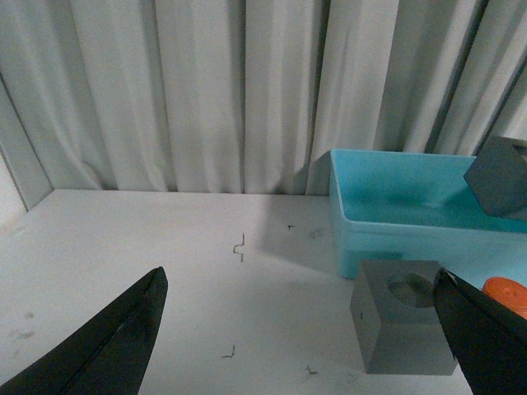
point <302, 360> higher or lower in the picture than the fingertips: Lower
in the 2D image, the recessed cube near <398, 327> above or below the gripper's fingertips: Below
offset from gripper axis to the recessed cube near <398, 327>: Right by 11.6 cm / down by 18.2 cm
